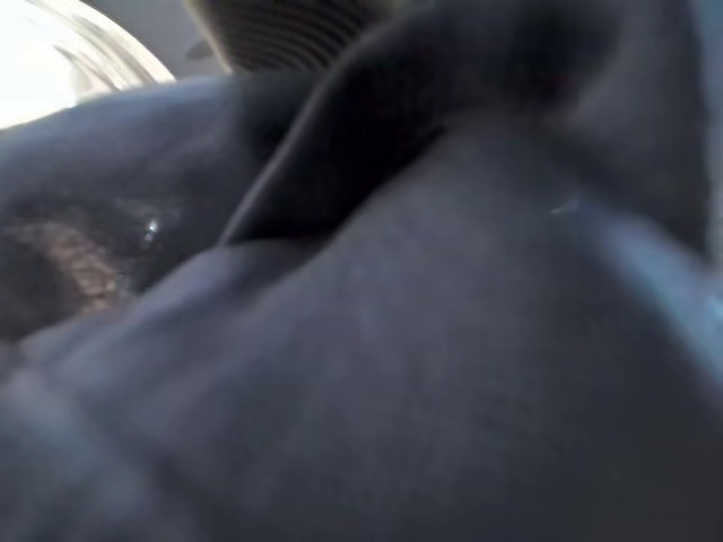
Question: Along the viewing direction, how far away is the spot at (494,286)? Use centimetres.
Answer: 7 cm

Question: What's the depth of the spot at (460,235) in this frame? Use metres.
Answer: 0.07 m

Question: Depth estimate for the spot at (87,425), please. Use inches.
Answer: 2 in

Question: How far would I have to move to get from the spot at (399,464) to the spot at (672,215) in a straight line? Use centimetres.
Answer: 6 cm

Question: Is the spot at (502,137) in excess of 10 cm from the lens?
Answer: Nope

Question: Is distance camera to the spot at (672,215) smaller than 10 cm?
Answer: Yep

